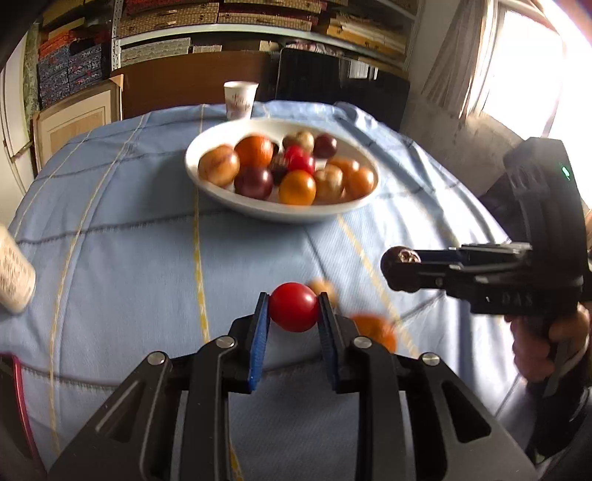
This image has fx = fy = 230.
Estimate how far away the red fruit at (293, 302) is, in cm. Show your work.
Physical size ≈ 2.6 cm
Edges: (293, 282), (293, 332)
Size in pixels = 332 − 282 = 50 px
Depth = focal length × physical size / size in pixels = 230 × 2.6 / 50 = 12.0 cm
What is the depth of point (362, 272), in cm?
21.0
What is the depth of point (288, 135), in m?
0.304
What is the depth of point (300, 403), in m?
0.125
